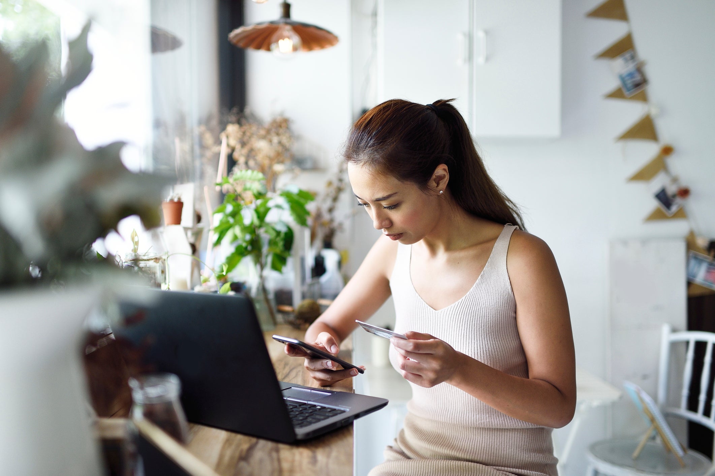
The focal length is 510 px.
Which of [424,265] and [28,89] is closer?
[28,89]

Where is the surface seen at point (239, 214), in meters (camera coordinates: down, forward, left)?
(-0.08, 1.67, 0.39)

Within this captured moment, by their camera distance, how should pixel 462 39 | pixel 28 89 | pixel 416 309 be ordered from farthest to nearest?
1. pixel 462 39
2. pixel 416 309
3. pixel 28 89

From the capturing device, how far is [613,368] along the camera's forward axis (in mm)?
2379

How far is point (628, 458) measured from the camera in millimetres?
1928

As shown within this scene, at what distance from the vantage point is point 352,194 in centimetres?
234

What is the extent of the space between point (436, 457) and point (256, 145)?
141cm

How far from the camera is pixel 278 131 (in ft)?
7.17

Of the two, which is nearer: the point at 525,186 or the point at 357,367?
the point at 357,367

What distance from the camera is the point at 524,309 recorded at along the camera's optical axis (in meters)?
1.10

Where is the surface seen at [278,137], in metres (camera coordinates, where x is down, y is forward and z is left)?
(-0.42, 2.15, 0.33)

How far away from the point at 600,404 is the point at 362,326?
142cm

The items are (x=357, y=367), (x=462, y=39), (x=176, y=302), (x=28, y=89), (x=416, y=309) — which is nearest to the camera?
(x=28, y=89)

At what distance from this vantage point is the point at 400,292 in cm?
132

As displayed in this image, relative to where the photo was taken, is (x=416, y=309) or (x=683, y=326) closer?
(x=416, y=309)

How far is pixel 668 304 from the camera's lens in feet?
7.79

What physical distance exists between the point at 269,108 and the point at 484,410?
1663 millimetres

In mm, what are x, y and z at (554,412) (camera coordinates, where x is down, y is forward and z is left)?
(342, 1008, -387)

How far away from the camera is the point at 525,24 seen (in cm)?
202

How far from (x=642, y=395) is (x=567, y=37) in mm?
1572

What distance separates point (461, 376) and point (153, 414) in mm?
601

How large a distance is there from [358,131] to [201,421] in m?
0.70

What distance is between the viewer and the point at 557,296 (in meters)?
1.08
